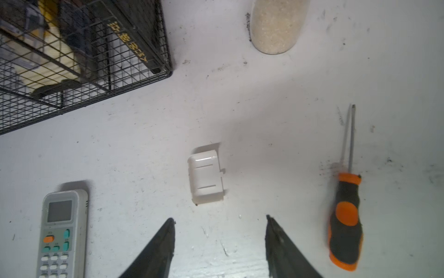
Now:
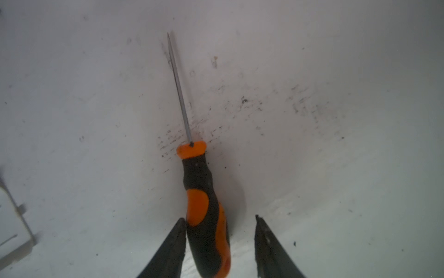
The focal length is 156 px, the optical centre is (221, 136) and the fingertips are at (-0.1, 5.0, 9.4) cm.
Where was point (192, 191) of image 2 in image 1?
[347, 204]
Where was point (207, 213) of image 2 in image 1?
[357, 223]
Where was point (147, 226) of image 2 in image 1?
[297, 215]
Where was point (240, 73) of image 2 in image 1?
[389, 141]
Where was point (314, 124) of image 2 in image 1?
out of view
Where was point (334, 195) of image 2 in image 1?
out of view
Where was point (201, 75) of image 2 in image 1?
[360, 133]
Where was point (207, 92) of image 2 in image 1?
[362, 145]
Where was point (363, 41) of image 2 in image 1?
out of view
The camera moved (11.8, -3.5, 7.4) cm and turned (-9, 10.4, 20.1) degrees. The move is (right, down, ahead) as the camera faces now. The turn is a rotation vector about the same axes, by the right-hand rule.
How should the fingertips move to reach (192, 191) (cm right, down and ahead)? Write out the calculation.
Match in image 1: (347, 204)
Lens distortion: small
With the camera's turn undone = (347, 204) rotated by (9, -10.4, -20.1) degrees = (312, 136)
Disparity in x = 312 − 192 = 120 px
Pixels from centre = 312 − 221 = 91 px
Depth = (focal length × move right − pixels from centre × move ahead) / disparity = (156 × 11.8 − 91 × 7.4) / 120 = (1840.8 − 673.4) / 120 = 1167.4 / 120 = 9.7 cm
Right of the camera ≈ -1.8 cm
Down from the camera ≈ 3.2 cm
Offset = (right, down, depth) − fingertips = (-1.8, 3.2, 9.7) − (-0.1, 5.0, 9.4) = (-1.7, -1.8, 0.3) cm
Between the fingers? maybe
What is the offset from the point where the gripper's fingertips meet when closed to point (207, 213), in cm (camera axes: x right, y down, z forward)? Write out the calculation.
Match in image 1: (357, 223)
Lens distortion: small
With the camera's turn undone = (357, 223) rotated by (9, -10.4, -20.1) degrees = (323, 147)
Disparity in x = 323 − 207 = 116 px
Pixels from centre = 323 − 221 = 102 px
Depth = (focal length × move right − pixels from centre × move ahead) / disparity = (156 × 11.8 − 102 × 7.4) / 116 = (1840.8 − 754.8) / 116 = 1086 / 116 = 9.4 cm
Right of the camera ≈ -0.8 cm
Down from the camera ≈ 4.3 cm
Offset = (right, down, depth) − fingertips = (-0.8, 4.3, 9.4) − (-0.1, 5.0, 9.4) = (-0.7, -0.7, 0.0) cm
Between the fingers? yes
